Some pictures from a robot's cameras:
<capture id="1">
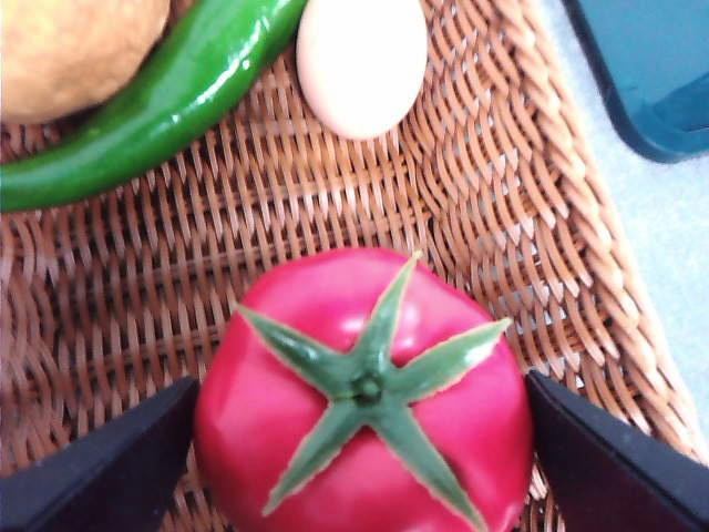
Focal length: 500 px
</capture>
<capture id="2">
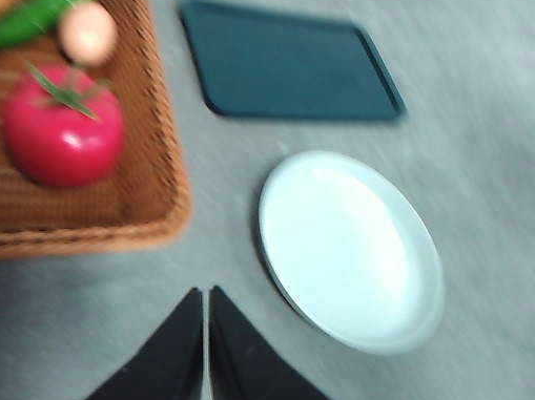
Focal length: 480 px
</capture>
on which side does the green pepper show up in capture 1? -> Left.
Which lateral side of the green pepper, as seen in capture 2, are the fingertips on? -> Right.
